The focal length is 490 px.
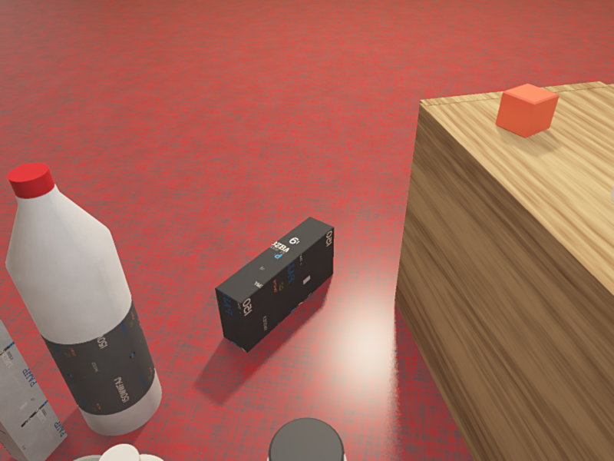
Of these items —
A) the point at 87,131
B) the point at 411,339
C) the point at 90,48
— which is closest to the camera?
the point at 411,339

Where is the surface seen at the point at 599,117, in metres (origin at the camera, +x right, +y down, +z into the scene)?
(0.291, -0.112, 0.484)

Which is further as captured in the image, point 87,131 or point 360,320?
point 87,131

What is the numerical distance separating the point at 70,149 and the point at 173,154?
0.788ft

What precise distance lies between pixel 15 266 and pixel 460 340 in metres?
0.421

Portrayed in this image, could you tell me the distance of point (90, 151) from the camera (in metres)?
1.077

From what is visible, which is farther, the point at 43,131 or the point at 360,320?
the point at 43,131

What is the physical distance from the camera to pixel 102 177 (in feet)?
3.237

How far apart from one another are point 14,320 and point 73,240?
0.368 m

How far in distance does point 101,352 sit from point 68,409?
0.161 m

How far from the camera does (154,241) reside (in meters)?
0.817

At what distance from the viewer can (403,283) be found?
25.65 inches

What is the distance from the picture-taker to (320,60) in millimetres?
1544

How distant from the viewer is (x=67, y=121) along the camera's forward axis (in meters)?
1.209

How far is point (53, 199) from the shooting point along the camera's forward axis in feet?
1.302

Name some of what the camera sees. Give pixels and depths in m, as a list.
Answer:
- bottle (80, 304): 0.425 m
- box (275, 283): 0.620 m
- block (526, 110): 0.438 m

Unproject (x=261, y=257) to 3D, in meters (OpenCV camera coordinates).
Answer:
(-0.060, 0.036, 0.639)

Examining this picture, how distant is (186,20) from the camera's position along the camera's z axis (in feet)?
6.443
